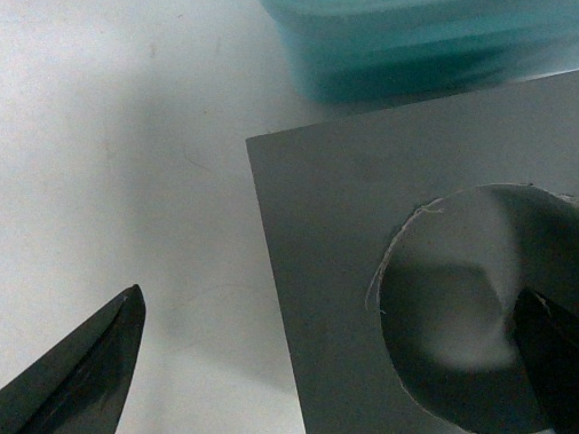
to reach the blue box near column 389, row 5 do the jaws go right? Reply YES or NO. YES
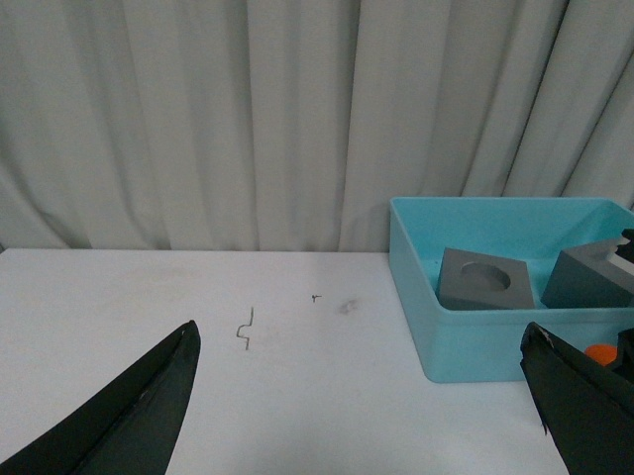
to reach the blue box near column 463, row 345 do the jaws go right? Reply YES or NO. YES
